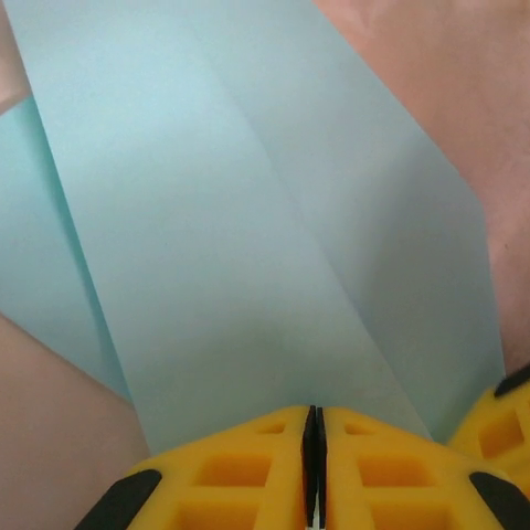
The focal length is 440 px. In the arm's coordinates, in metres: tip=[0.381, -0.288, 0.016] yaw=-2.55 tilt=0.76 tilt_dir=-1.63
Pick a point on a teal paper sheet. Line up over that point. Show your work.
Teal paper sheet: at (24, 267)
Spot straight below the gripper: (309, 425)
Gap right in the image: about -0.055 m
Gap up in the image: about 0.031 m
Image right, in the arm's axes = (cos(yaw), sin(yaw)) = (cos(-2.55), sin(-2.55)) = (-0.830, -0.558)
Image up, in the arm's axes = (-sin(yaw), cos(yaw)) = (0.558, -0.830)
Move = gap right * image right + gap up * image up = -0.055 * (-0.830, -0.558) + 0.031 * (0.558, -0.830) = (0.063, 0.005) m
New position = tip + move = (0.381, -0.288) + (0.063, 0.005) = (0.444, -0.283) m
Length of the move = sqrt(0.063^2 + 0.005^2) = 0.063 m
Already lined up (within 0.02 m)? 0.063 >= 0.02, so no
